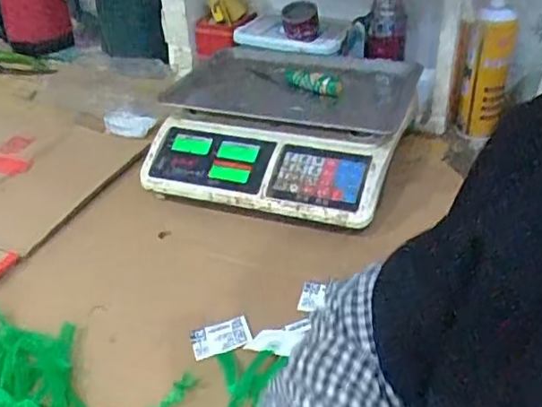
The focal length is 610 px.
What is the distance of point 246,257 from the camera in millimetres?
762

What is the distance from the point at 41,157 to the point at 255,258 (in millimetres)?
407

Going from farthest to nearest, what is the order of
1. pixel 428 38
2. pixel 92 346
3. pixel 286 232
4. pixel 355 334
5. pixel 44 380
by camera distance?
pixel 428 38 > pixel 286 232 > pixel 92 346 > pixel 44 380 > pixel 355 334

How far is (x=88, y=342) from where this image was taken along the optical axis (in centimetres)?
63.1

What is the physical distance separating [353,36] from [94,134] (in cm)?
47.0

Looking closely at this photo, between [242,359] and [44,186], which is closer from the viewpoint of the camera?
[242,359]

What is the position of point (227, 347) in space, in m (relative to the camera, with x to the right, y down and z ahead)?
(-0.045, 0.147, 0.618)

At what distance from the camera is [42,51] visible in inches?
47.76

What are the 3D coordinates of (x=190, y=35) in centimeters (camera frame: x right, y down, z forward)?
(-16.3, -34.0, 122.8)

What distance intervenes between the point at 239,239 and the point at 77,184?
37.1cm

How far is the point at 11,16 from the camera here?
44.89 inches

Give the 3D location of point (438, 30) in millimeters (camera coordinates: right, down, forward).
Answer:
(263, -271, 953)

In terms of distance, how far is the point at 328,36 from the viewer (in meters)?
1.088

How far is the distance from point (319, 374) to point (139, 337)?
33.7 centimetres

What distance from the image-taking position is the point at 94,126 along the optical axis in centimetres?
102.5

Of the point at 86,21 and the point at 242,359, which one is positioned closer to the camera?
the point at 242,359

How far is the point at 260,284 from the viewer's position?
77.7cm

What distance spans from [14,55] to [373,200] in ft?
2.783

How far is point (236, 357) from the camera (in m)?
0.594

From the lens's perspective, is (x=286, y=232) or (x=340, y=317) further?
(x=286, y=232)

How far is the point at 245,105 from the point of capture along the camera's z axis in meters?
0.957

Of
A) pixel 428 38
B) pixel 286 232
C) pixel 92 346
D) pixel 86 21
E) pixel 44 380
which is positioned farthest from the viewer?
pixel 86 21

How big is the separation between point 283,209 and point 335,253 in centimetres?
8.7
